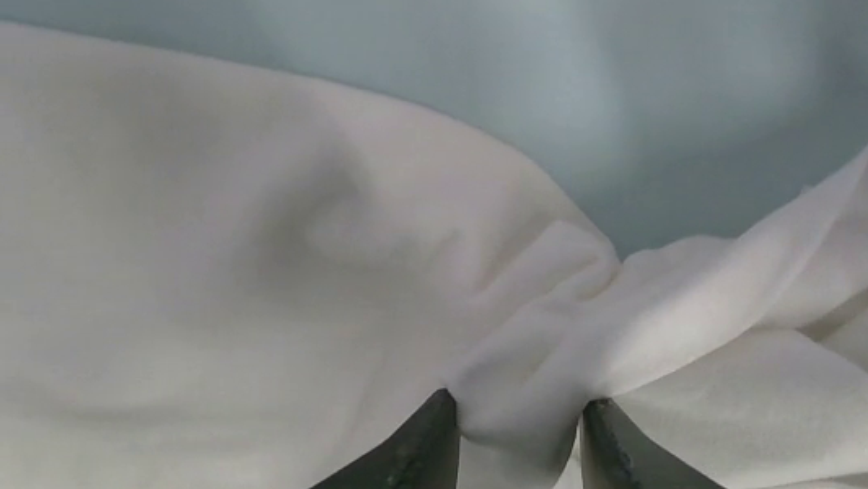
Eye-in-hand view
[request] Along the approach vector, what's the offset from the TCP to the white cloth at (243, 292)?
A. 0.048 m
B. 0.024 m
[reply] B
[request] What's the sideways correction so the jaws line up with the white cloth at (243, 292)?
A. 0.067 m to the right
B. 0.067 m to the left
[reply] B
